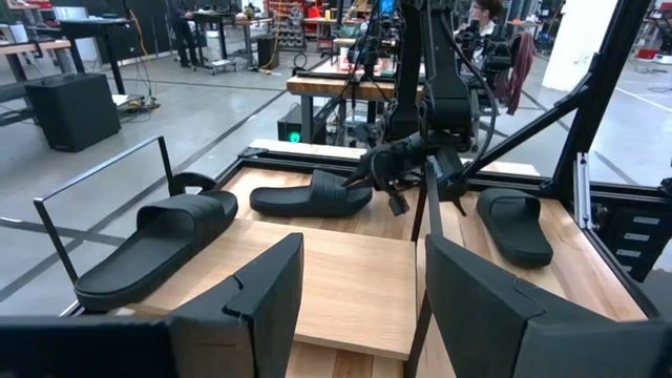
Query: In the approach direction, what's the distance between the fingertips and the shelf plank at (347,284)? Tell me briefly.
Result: Something like 29.0 cm.
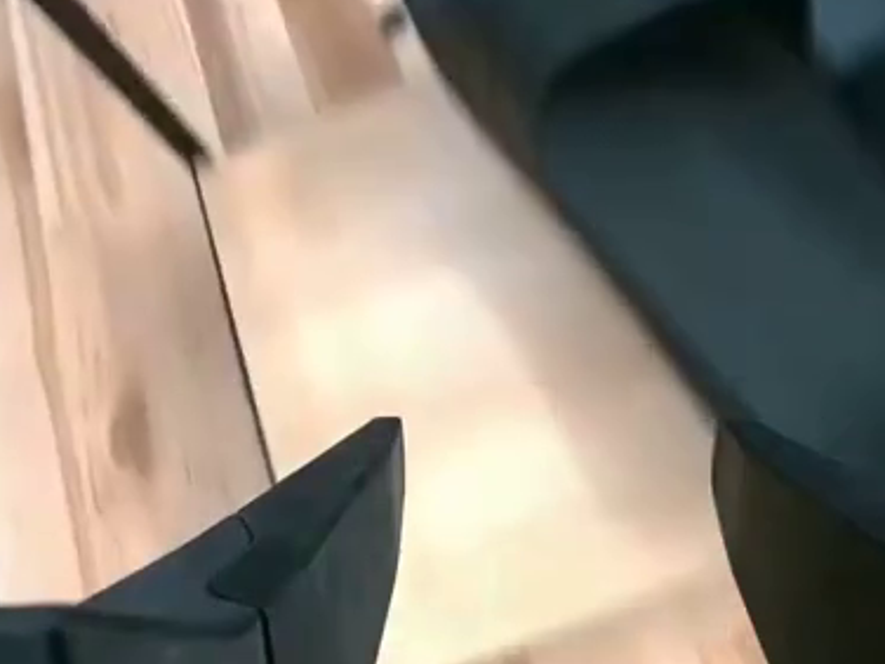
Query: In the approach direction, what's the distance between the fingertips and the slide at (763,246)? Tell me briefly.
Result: Something like 11.8 cm.
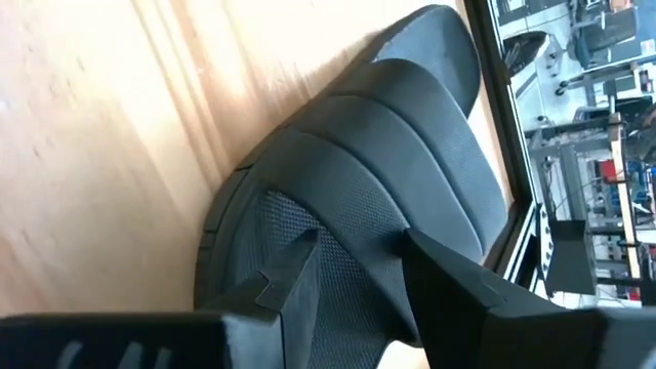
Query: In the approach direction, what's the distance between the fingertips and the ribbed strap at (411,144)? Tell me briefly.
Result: Something like 2.4 cm.
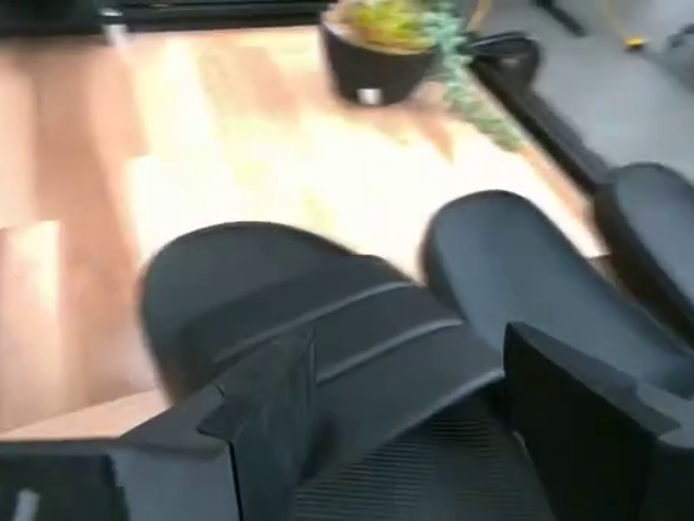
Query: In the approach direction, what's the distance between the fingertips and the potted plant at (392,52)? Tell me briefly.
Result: Something like 28.8 cm.
